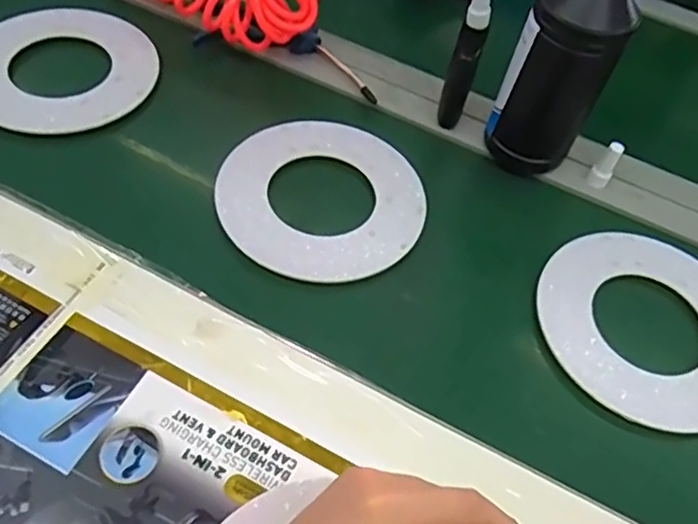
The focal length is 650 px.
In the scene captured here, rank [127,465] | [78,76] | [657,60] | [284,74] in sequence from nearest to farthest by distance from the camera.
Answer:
1. [127,465]
2. [78,76]
3. [284,74]
4. [657,60]

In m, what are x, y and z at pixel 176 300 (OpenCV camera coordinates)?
(-0.140, 0.031, 0.527)

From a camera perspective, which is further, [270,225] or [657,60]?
[657,60]

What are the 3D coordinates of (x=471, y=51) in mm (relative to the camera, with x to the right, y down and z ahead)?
(119, -203, 634)

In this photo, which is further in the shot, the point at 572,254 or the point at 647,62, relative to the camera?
the point at 647,62

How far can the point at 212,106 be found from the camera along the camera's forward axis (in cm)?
69.3

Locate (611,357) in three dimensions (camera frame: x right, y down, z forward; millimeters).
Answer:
(222, 81, 558)

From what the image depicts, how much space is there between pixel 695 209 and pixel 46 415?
62.4cm

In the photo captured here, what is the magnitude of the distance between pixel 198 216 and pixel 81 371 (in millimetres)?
277

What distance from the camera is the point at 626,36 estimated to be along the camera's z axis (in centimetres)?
55.3

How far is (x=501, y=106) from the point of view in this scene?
0.654 metres

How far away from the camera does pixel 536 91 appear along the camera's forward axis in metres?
0.608

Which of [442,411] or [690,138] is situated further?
[690,138]

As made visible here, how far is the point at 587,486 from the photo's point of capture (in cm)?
51.1

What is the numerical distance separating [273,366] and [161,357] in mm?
87

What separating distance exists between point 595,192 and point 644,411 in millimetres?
240

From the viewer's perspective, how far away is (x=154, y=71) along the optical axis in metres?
0.692

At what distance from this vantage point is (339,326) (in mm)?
553

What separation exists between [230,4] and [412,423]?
18.60 inches

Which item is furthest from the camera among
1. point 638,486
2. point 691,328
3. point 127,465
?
point 691,328

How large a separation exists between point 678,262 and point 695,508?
22.6cm

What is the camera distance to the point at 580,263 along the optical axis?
0.606 m

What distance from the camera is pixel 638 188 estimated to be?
0.667 m
